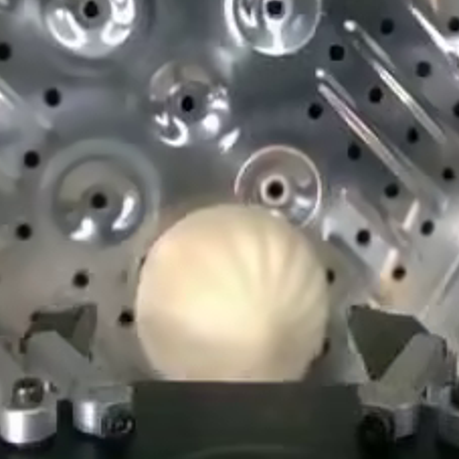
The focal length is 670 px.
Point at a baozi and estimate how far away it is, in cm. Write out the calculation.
Position in the image: (235, 284)
Opposite edges: (136, 293), (330, 293)
Apparent span = 330 - 136 = 194 px
Actual span ≈ 7.3 cm
Depth = focal length × actual span / apparent span = 670 × 7.3 / 194 = 25.2 cm
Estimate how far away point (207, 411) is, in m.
0.15
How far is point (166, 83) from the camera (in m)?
0.26
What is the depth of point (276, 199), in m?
0.28
